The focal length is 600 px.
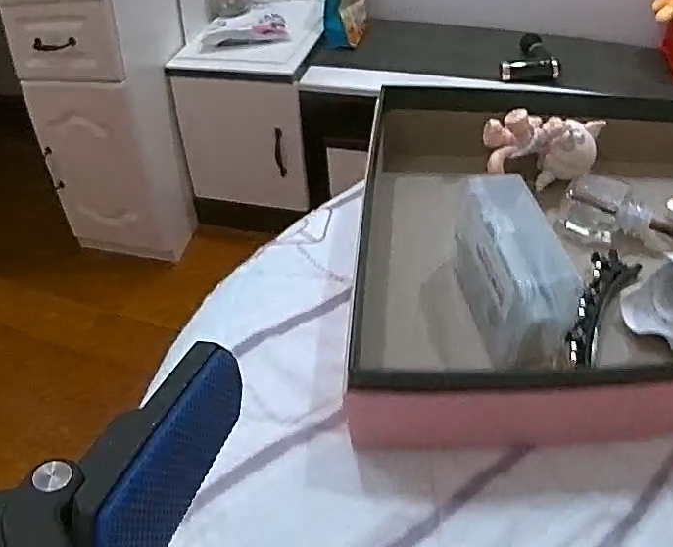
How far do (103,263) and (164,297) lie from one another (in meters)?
0.217

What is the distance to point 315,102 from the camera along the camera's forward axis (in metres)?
1.191

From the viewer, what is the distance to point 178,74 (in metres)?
1.201

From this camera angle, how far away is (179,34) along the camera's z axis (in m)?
1.233

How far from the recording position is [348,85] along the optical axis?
1.147 metres

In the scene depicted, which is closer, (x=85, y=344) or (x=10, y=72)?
(x=85, y=344)

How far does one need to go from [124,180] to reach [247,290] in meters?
1.019

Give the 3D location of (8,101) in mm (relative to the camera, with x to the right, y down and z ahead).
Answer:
(-1229, -544, 1909)

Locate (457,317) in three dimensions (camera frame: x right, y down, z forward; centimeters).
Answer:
(6.4, 2.4, 31.8)

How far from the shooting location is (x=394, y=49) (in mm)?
1255

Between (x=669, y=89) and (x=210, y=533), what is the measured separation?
48.69 inches

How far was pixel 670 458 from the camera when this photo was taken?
245mm

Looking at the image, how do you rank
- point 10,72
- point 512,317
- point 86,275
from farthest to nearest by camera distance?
point 10,72, point 86,275, point 512,317

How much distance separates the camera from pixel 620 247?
342mm

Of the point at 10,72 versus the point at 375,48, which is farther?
the point at 10,72

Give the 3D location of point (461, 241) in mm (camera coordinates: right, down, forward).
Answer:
(67, -17, 317)

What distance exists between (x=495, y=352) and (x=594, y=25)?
127.0 cm

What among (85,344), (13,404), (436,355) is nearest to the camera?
(436,355)

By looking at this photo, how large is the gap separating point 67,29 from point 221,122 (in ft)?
1.303

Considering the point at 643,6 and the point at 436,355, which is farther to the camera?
the point at 643,6

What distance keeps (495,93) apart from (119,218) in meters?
1.144

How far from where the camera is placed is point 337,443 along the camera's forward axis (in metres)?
0.272

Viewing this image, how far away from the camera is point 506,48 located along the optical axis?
48.84 inches
